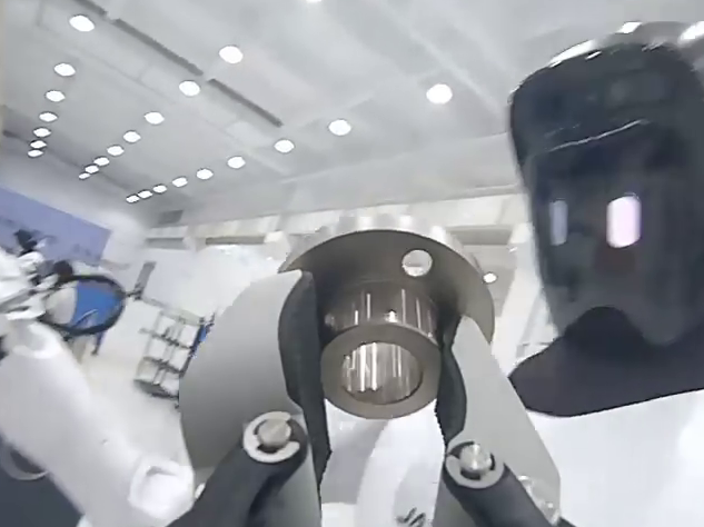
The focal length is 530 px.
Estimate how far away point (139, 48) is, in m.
6.724
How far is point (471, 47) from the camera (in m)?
5.070
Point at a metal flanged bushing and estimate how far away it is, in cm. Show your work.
Location: (395, 285)
Edges: (364, 216), (427, 403)
Apparent size = sqrt((427 - 364)**2 + (403 - 216)**2) = 197 px
Real size ~ 5.0 cm
Distance from the camera = focal length * real size / apparent size = 530 * 5.0 / 197 = 13.5 cm
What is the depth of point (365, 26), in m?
5.231
